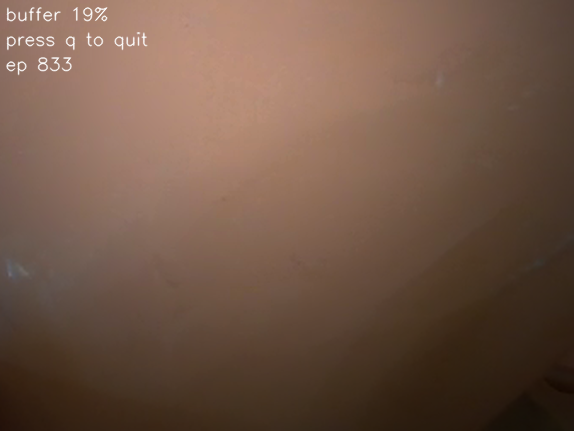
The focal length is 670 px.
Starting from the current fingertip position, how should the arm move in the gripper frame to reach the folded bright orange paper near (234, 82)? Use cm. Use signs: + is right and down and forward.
+0.2, -4.4, +0.6
